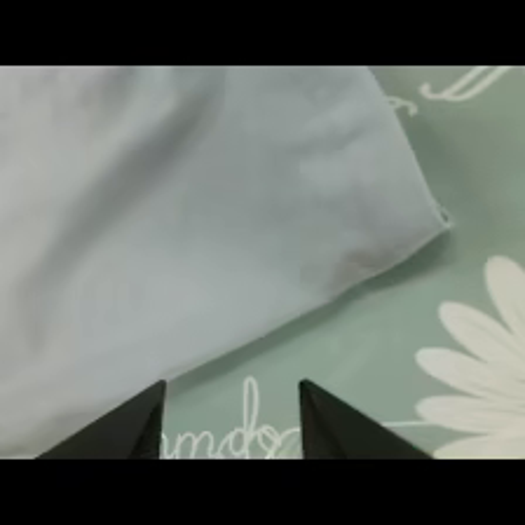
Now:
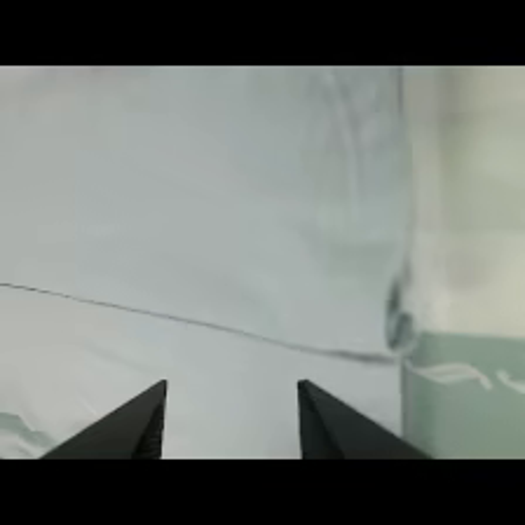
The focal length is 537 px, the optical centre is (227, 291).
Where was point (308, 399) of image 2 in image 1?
on the gripper
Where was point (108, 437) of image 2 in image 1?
on the gripper
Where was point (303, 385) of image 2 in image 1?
on the gripper
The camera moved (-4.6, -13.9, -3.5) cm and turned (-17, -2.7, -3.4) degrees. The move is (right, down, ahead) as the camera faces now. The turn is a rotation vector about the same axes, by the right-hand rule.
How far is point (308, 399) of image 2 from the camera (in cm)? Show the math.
In image 1: it moves with the camera, so can't triangulate
Estimated depth ~ 17.7 cm
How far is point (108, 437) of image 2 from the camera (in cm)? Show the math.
In image 1: it moves with the camera, so can't triangulate
Estimated depth ~ 14.2 cm
